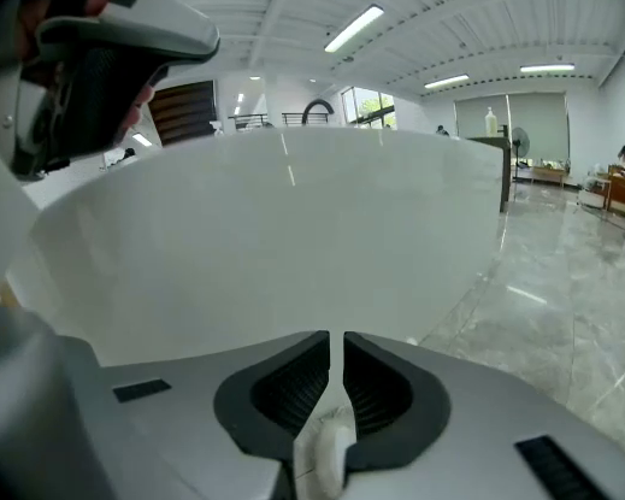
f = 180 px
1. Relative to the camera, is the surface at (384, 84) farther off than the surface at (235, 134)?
Yes
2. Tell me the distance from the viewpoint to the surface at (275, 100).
~284.6 centimetres
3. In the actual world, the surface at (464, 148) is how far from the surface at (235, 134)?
~50.8 centimetres
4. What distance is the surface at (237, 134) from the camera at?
~17.2 centimetres
